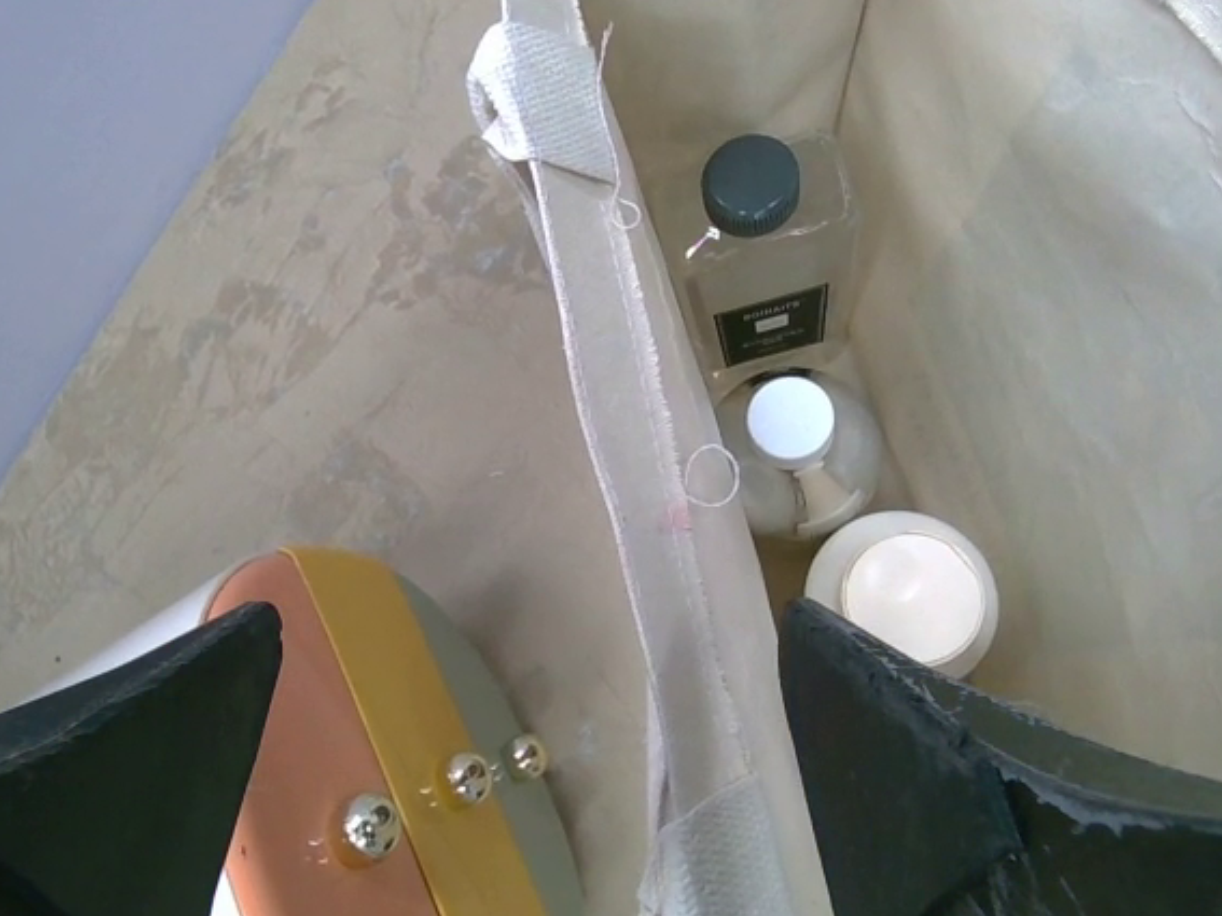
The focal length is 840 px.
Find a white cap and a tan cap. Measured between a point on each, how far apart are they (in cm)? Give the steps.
White cap: at (789, 440), depth ≈ 29.6 cm
Tan cap: at (914, 591), depth ≈ 28.8 cm
Offset across the image ≈ 6.7 cm
Depth offset = 29.6 − 28.8 = 0.8 cm
Straight-line distance = √(offset across the image² + depth offset²) = √(6.7² + 0.8²) = 6.7 cm
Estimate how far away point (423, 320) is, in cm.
53.5
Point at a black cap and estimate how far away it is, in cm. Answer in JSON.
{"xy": [751, 179], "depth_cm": 30.5}
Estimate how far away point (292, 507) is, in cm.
53.5
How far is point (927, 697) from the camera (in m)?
0.097
